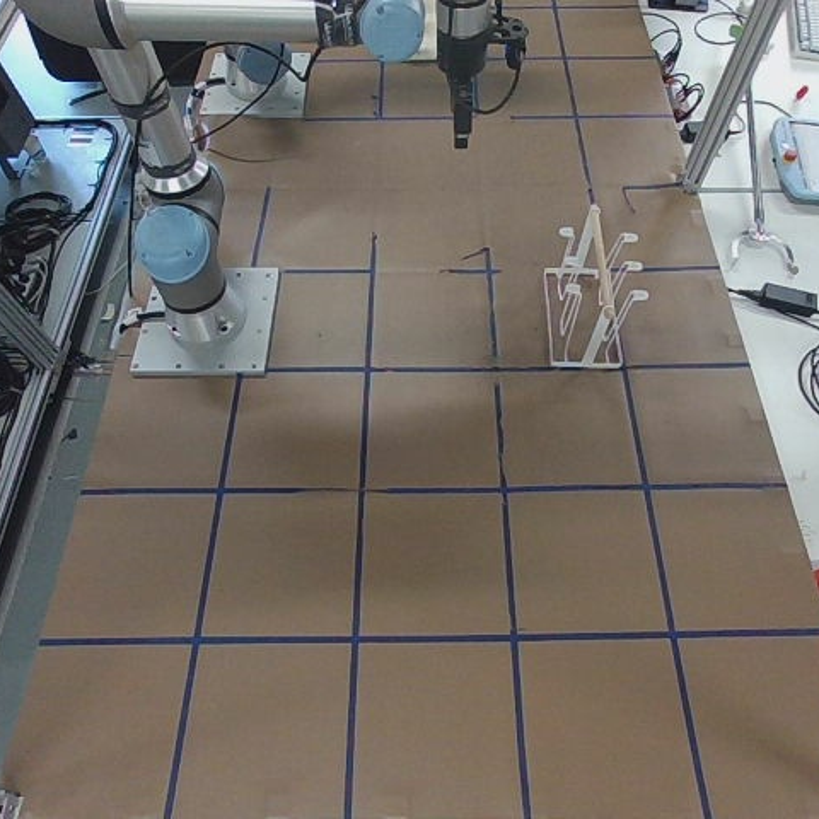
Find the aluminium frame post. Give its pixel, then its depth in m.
(756, 33), 1.101 m
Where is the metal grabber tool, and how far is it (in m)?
(760, 232), 1.432 m
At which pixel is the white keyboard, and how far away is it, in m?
(814, 34), 1.761 m
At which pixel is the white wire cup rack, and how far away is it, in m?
(589, 302), 1.237 m
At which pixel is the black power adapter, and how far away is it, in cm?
(775, 294), 132.9 cm
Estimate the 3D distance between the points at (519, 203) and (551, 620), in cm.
88.6
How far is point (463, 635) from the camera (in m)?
0.95
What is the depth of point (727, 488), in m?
1.05
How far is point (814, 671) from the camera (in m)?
0.91
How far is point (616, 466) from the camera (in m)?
1.08
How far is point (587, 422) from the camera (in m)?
1.12
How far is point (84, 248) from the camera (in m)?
2.22
